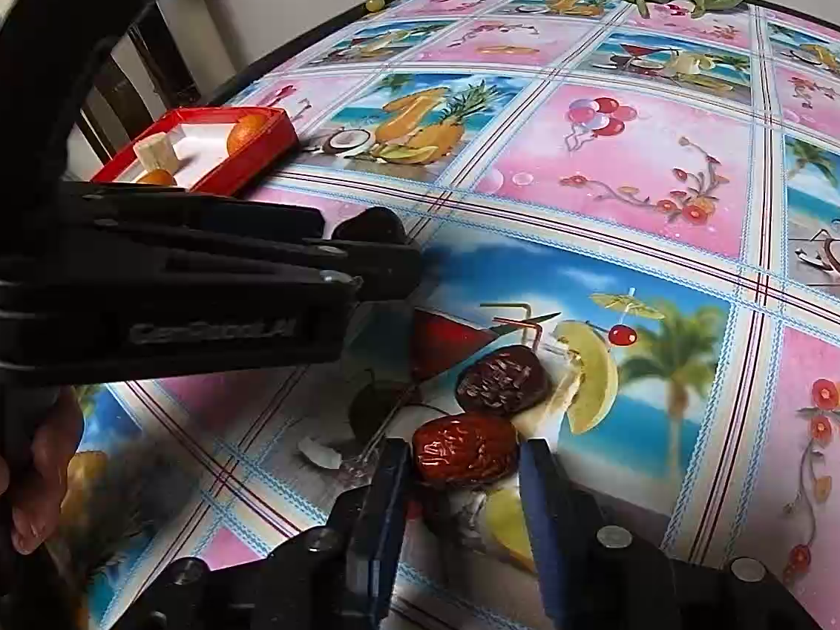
If the photo is cropped starting at the lower edge, would the dark fruit near (369, 223) be removed before the darker date near (500, 380)?
Options: yes | no
Answer:
no
If this photo were flipped upside down, would the dark fruit near (369, 223) appear below the darker date near (500, 380)?
Options: no | yes
Answer:
yes
At a constant speed, which of the dark fruit near (369, 223) or the red date near (466, 458) would the camera reach sooner if heading straight for it?
Options: the dark fruit | the red date
Answer:
the red date
If pixel size alone were used to judge real size, would that method overestimate or underestimate the dark fruit near (369, 223) relative to the red date near (466, 458)?
Options: overestimate | underestimate
Answer:
underestimate
